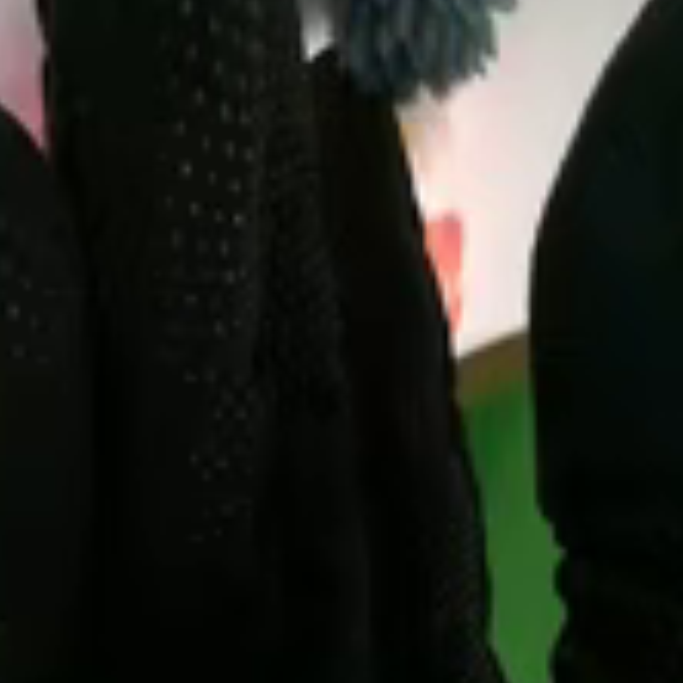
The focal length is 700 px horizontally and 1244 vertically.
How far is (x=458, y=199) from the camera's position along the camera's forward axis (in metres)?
0.231

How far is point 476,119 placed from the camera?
20.2 centimetres

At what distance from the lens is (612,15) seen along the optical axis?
186 mm

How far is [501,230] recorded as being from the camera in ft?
0.838

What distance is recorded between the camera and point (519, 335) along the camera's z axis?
0.339m
